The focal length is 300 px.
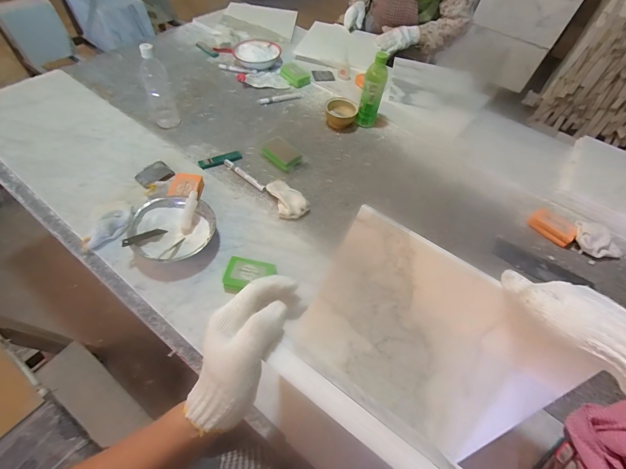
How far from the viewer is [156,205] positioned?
0.640 meters

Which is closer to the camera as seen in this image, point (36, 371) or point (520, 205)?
point (520, 205)

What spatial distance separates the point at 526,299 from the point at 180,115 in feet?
3.004

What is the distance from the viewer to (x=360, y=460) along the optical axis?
474 millimetres

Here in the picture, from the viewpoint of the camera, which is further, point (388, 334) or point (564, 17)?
point (564, 17)

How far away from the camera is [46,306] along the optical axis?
124.2 cm

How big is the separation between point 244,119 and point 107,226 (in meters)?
0.488

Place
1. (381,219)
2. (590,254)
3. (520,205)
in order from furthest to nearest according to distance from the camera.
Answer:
(520,205)
(590,254)
(381,219)

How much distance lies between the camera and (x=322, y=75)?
3.533ft

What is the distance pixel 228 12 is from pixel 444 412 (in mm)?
1452

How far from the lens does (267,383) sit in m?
0.515

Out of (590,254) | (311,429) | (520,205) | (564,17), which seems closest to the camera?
(311,429)

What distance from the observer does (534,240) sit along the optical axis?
0.733m

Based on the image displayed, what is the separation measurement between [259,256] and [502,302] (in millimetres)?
440

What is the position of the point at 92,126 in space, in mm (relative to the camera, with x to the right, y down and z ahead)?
(-579, -284, 801)

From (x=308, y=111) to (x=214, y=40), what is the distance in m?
0.501

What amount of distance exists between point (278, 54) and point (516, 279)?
1.051m

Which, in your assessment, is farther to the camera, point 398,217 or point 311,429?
point 398,217

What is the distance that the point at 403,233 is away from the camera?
1.220ft

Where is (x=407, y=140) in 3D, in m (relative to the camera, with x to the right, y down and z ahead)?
(0.296, -0.293, 0.949)

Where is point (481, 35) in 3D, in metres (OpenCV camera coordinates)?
(1.232, -1.461, 2.233)

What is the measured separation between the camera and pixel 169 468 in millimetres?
255

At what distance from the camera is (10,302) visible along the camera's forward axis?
4.246 feet
